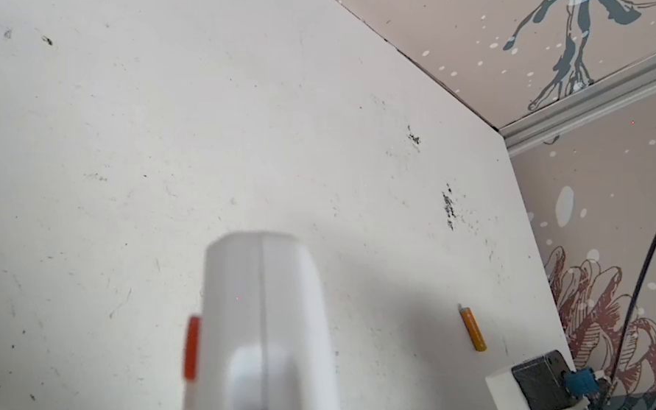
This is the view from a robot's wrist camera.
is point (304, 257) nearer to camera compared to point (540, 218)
Yes
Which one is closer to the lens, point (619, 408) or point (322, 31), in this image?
Point (322, 31)
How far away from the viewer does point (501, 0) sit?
72.8 cm
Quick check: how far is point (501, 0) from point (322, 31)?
30.4 cm
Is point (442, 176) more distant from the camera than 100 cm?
No
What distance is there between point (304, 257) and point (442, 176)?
61.3 cm
